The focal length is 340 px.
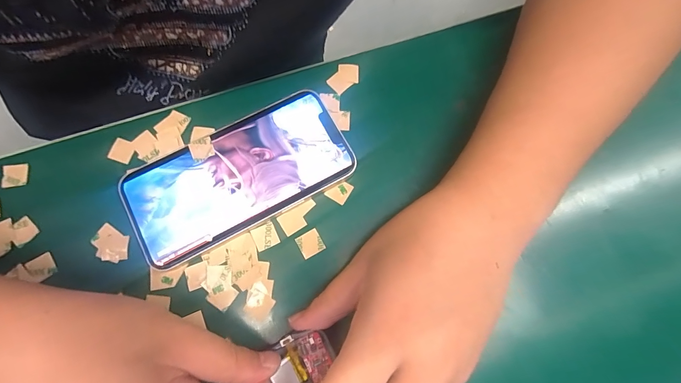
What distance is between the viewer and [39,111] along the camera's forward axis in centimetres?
29.6

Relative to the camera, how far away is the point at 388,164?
9.67 inches

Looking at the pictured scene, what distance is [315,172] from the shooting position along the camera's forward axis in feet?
0.745

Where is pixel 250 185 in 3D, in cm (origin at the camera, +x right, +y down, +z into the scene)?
(-5.9, -0.4, 22.4)

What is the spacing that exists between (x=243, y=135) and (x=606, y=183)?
0.830 feet

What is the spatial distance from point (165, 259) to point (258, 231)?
5.8cm

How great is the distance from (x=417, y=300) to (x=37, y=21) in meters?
0.231

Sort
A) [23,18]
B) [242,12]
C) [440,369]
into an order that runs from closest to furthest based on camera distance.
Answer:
[440,369] → [23,18] → [242,12]

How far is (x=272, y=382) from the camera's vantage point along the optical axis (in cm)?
18.9

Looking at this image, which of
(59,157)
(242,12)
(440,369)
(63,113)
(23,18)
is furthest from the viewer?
(63,113)

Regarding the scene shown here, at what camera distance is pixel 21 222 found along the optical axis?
222 mm

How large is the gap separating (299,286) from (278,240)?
3.2cm

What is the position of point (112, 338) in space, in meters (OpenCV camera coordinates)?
(-0.097, 0.062, 0.146)

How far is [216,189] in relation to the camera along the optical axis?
22.3cm

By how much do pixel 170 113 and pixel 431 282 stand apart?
0.685 ft

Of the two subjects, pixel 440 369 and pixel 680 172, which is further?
pixel 680 172

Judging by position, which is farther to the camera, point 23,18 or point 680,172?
point 680,172

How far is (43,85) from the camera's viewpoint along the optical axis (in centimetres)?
29.2

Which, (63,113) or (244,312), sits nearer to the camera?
(244,312)

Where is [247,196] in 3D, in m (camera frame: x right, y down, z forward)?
(-0.060, 0.003, 0.223)

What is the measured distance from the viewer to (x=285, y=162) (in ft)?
0.750

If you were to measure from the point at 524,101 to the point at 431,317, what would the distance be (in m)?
0.130

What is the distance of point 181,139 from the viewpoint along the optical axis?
239mm
